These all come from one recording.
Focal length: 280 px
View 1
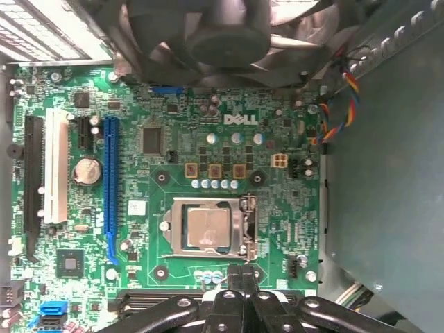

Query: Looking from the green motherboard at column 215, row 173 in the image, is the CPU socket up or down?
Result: Down.
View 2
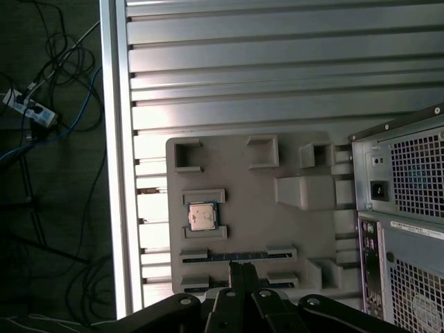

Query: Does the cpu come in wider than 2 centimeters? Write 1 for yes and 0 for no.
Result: 1
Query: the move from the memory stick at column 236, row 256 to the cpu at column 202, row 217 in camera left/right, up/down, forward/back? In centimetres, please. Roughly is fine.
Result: 4 centimeters to the left, 5 centimeters up and 0 centimeters back.
